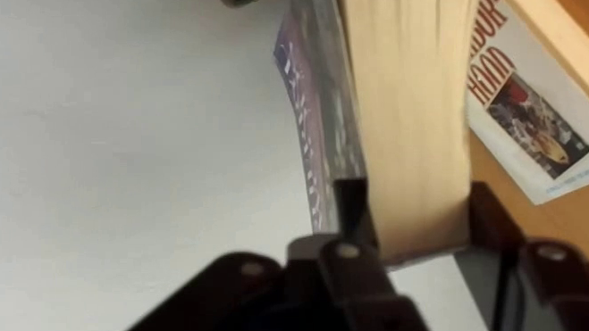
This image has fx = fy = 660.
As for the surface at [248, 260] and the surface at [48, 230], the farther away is the surface at [48, 230].
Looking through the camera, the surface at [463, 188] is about 16.0 cm away.
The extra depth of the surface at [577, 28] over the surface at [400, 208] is 16.8 cm.
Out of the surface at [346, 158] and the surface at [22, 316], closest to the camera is the surface at [346, 158].
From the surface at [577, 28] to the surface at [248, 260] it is 26.7 cm.
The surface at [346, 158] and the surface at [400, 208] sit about 1.8 cm from each other.
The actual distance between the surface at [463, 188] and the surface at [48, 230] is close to 39.0 cm.
